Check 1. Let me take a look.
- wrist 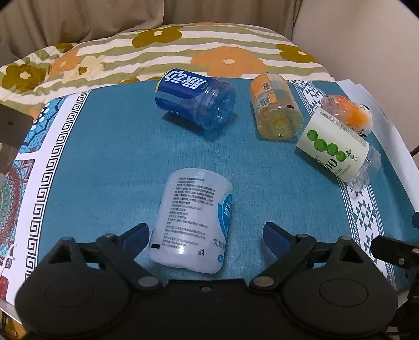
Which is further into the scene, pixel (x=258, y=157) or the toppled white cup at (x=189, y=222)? Pixel (x=258, y=157)
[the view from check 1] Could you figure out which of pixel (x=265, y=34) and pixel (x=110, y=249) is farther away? Pixel (x=265, y=34)
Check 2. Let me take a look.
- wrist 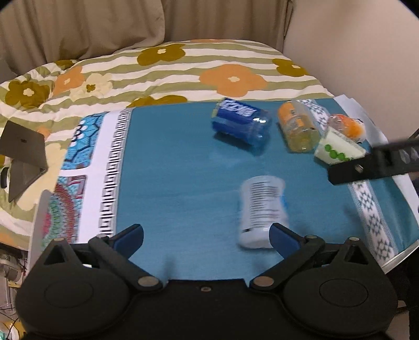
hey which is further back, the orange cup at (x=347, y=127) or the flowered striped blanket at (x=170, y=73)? The flowered striped blanket
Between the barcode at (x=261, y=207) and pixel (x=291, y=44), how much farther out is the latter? 842 millimetres
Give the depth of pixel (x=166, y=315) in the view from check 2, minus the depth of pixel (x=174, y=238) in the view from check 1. -88 millimetres
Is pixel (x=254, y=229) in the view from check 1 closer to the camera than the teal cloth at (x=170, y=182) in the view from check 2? Yes
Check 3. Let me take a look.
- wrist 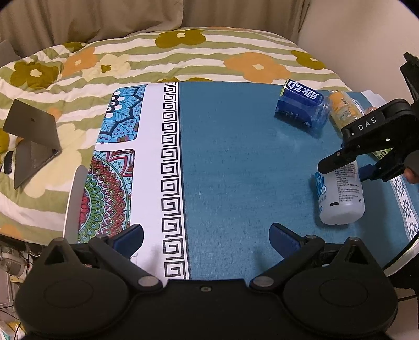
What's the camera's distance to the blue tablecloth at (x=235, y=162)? 258 millimetres
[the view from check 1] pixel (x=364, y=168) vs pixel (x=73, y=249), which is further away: Pixel (x=364, y=168)
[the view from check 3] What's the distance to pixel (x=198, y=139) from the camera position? 273 millimetres
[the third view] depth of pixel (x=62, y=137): 510 millimetres
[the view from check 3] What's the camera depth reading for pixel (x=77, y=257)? 70 millimetres
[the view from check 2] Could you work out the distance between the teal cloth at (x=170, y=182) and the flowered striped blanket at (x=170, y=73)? 703 millimetres
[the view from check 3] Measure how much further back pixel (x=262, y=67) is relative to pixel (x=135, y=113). 425 millimetres
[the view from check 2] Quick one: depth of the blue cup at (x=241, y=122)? 283 millimetres
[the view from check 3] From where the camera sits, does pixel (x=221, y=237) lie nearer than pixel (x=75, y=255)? No
